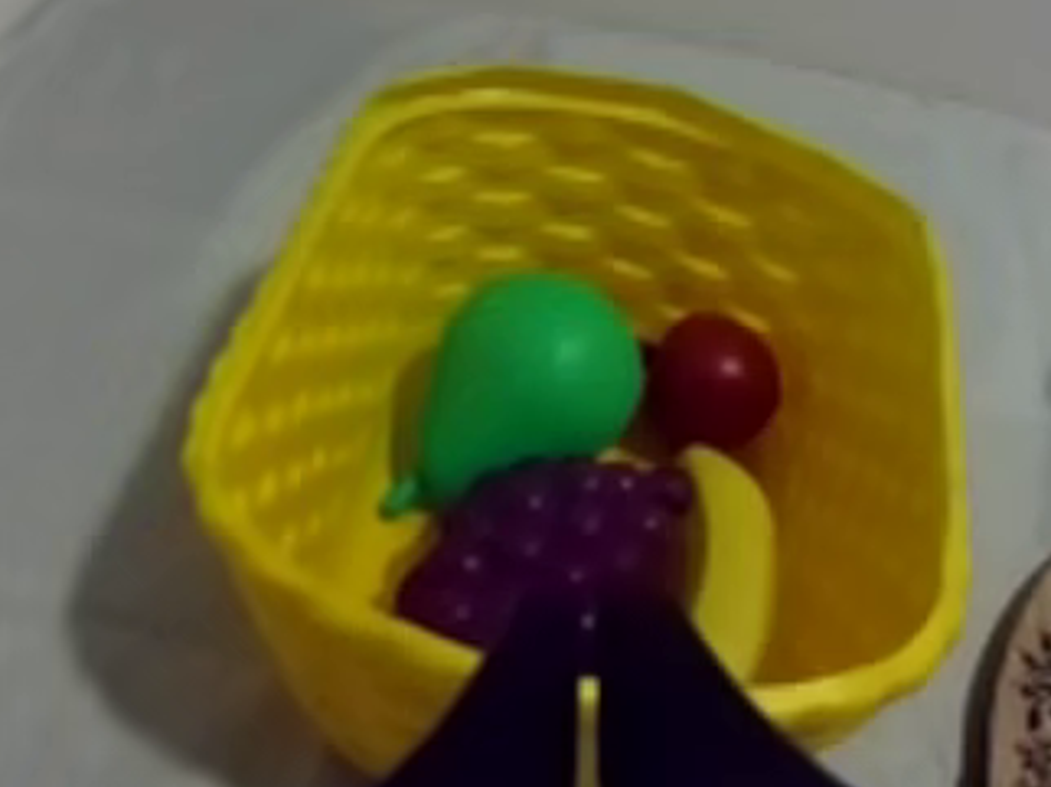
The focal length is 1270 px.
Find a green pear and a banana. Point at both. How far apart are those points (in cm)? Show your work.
Green pear: at (523, 377), depth ≈ 39.4 cm
Banana: at (732, 560), depth ≈ 37.0 cm
Offset across the image ≈ 8.3 cm
Depth offset = 39.4 - 37.0 = 2.4 cm
Straight-line distance = √(offset across the image² + depth offset²) = √(8.3² + 2.4²) = 8.6 cm
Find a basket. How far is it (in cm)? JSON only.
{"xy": [314, 354], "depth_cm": 36.0}
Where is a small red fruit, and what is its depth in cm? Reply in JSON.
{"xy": [713, 377], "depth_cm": 42.5}
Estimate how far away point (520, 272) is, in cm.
42.0
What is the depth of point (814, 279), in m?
0.423
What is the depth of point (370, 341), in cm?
40.6
